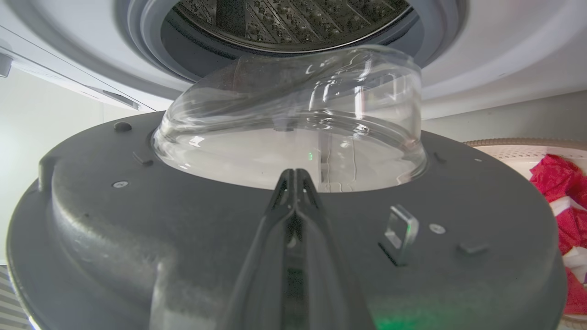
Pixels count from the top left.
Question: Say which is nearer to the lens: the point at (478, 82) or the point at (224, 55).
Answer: The point at (478, 82).

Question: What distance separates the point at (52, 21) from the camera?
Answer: 17.6 centimetres.

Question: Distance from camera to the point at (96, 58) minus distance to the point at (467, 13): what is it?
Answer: 7.0 centimetres.

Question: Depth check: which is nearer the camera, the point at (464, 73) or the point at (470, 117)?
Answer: The point at (464, 73).

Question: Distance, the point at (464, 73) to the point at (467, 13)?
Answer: 13.4 centimetres.

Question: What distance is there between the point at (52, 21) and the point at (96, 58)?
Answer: 8.0 centimetres.

